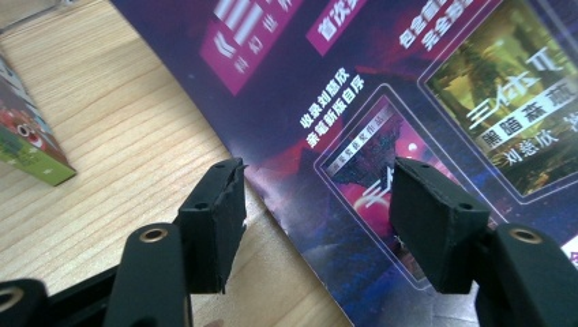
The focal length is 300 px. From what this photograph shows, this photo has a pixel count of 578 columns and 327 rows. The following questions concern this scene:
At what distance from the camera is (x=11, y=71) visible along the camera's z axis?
0.491 ft

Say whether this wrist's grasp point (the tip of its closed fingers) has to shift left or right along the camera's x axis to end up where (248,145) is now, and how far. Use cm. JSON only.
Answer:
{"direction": "left", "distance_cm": 2.6}

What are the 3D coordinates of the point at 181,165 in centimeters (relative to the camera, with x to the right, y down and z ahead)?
(-4.7, 0.1, 12.7)

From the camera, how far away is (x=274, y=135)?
0.116m

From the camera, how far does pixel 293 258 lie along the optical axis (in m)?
0.107

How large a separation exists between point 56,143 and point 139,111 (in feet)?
0.121

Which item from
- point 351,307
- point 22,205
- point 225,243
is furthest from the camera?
point 22,205

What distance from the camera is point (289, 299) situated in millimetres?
99

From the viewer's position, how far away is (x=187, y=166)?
127mm

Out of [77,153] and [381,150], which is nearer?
[381,150]

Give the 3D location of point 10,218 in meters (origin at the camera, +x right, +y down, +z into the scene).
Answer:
(-0.109, 0.021, 0.114)

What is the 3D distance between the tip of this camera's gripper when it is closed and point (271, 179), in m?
0.017

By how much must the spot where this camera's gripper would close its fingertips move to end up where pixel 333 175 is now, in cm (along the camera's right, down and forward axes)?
(0.6, -0.4, -0.8)

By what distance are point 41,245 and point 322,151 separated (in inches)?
4.30

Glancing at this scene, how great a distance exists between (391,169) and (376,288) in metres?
0.039

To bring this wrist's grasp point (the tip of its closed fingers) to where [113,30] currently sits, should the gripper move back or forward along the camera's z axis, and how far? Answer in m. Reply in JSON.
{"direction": "forward", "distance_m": 0.066}

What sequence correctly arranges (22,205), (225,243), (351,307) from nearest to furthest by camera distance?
(225,243), (351,307), (22,205)

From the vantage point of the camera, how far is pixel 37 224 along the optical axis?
0.113 meters

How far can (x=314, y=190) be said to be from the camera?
108mm

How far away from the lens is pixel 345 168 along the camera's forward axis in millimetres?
104

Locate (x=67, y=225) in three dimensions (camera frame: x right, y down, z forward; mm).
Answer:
(-85, 24, 113)

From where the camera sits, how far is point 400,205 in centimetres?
8.2

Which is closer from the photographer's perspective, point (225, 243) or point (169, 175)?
point (225, 243)

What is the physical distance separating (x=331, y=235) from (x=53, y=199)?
112mm

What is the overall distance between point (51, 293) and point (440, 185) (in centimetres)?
12.5
